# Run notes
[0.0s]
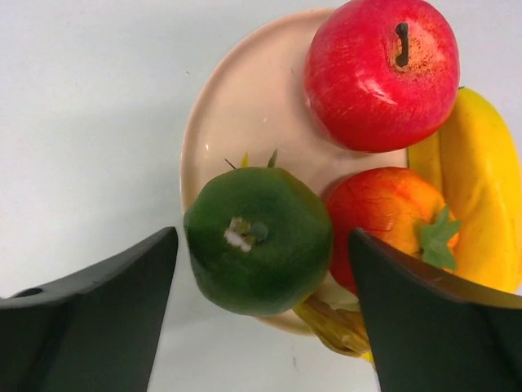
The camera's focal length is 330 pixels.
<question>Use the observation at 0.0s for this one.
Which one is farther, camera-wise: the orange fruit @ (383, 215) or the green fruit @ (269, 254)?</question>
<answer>orange fruit</answer>
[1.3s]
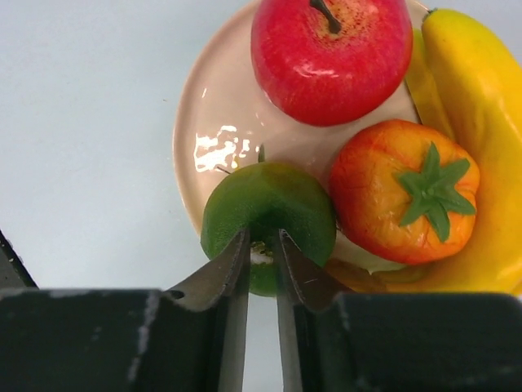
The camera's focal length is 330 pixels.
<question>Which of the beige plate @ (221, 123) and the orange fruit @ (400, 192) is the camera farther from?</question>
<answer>beige plate</answer>
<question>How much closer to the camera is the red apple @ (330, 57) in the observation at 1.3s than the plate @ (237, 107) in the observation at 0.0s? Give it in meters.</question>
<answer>0.063</answer>
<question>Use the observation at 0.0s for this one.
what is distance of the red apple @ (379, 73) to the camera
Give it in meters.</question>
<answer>0.143</answer>
